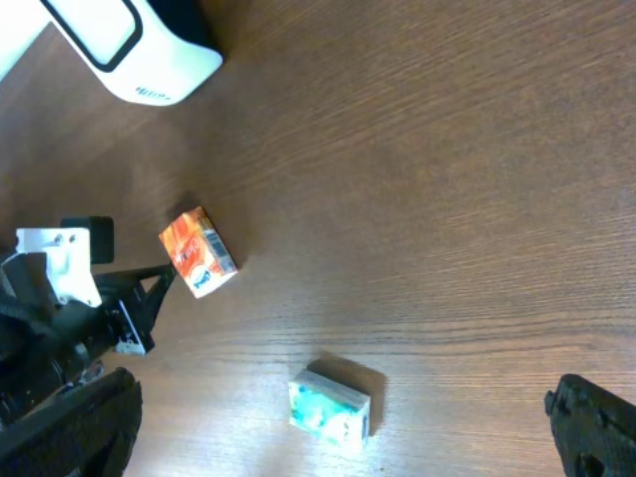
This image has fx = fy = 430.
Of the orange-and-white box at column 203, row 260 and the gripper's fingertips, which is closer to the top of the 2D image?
the orange-and-white box at column 203, row 260
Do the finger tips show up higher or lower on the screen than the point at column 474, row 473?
higher
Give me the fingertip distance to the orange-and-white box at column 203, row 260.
approximately 0.34 m
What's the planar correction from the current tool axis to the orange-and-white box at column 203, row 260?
left: 0.14 m, then down: 0.12 m
